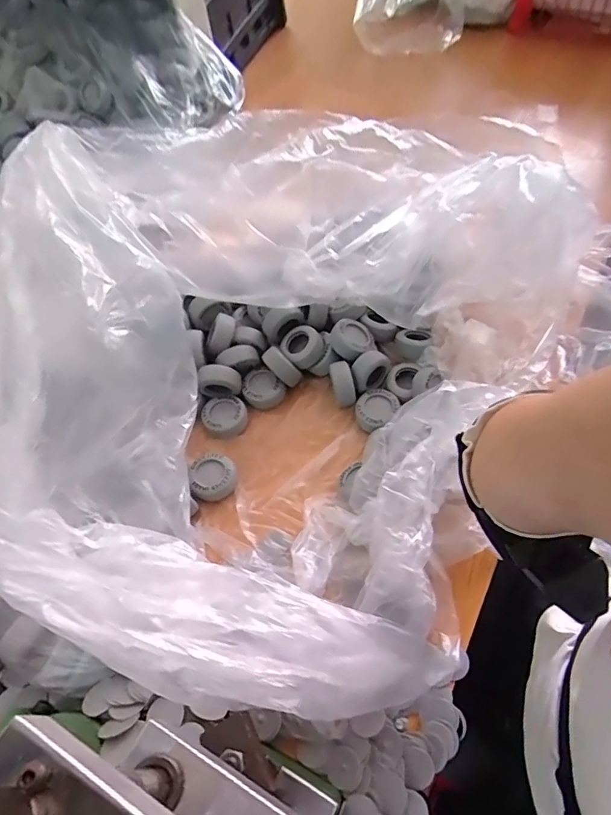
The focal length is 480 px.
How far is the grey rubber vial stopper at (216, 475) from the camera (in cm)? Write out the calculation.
Edges: (188, 477), (238, 477)
Real size ≈ 5.4 cm
Apparent size = 238 - 188 = 50 px
Depth = focal length × real size / apparent size = 480 × 5.4 / 50 = 51.8 cm
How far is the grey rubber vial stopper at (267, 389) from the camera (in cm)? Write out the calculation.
Edges: (246, 374), (278, 405)
Real size ≈ 5.3 cm
Apparent size = √((278 - 246)² + (405 - 374)²) = 45 px
Depth = focal length × real size / apparent size = 480 × 5.3 / 45 = 56.5 cm
